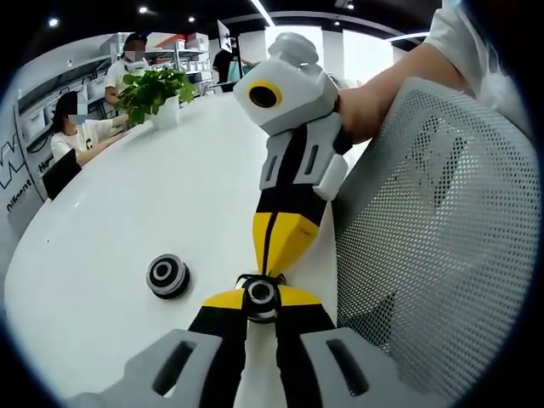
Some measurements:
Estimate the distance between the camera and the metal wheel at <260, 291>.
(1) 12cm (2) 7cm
(1) 12cm
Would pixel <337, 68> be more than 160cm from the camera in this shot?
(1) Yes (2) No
(1) Yes
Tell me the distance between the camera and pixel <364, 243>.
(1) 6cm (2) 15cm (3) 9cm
(2) 15cm
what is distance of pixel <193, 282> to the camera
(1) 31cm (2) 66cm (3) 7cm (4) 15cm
(4) 15cm
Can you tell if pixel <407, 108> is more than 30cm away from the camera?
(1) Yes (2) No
(2) No
